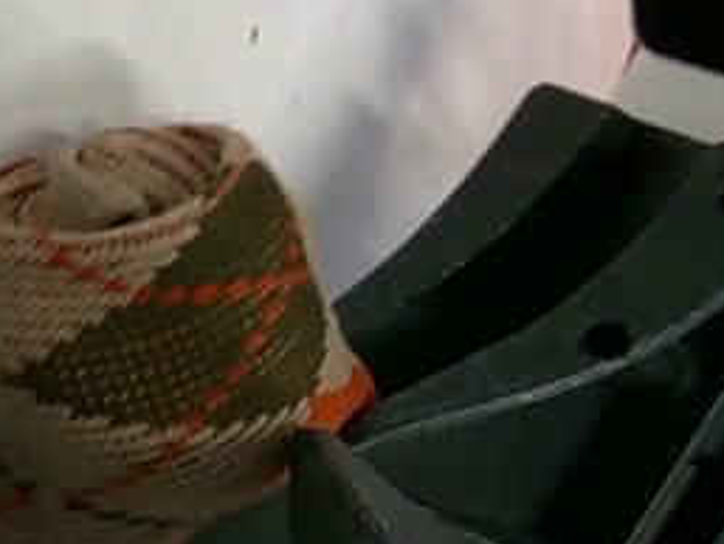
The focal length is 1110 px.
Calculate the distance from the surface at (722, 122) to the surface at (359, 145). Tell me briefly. I get 8.0cm.
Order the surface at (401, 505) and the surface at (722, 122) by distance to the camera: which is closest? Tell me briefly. The surface at (401, 505) is closest.
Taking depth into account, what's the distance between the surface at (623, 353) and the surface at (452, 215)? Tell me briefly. 4.8cm
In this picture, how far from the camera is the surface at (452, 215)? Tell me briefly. I'd estimate 21.6cm.
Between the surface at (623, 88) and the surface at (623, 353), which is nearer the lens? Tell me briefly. The surface at (623, 353) sits closer.
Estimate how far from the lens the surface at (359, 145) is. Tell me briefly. Maybe 27.0cm.
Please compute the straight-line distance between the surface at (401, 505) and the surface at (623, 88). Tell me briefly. It's about 15.2cm.
